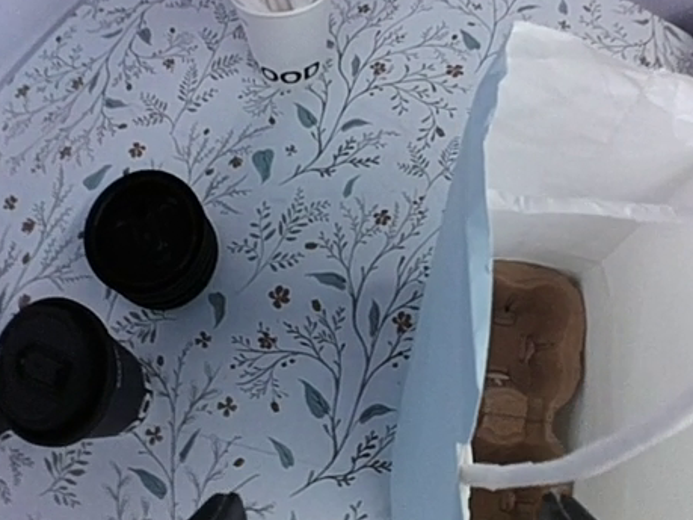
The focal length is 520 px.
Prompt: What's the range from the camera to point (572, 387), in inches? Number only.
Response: 12.8

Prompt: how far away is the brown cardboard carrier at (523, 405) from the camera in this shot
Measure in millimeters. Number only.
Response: 320

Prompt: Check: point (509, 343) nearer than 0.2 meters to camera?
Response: No.

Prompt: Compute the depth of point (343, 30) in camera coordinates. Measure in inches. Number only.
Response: 19.6

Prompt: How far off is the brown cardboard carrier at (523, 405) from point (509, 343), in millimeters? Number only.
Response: 58

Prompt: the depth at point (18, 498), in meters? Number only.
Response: 0.334

